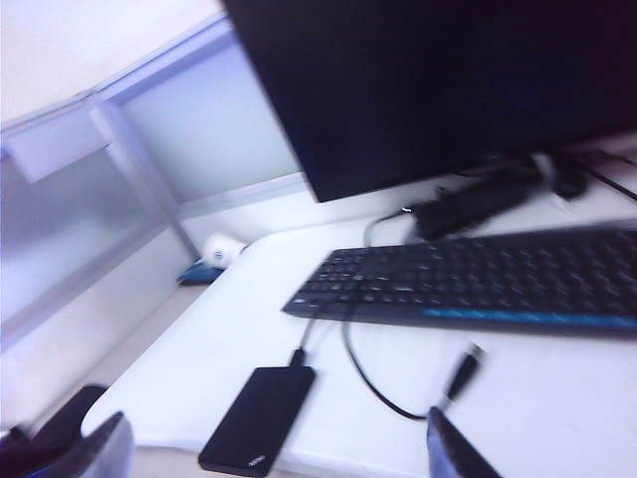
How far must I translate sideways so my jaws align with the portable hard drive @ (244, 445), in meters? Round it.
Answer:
left by 0.07 m
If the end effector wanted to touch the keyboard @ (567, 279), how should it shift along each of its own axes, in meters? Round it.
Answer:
right by 0.22 m, down by 0.16 m and forward by 0.27 m
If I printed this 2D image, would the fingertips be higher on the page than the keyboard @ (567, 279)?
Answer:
no
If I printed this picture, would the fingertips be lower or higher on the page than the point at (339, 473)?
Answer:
higher
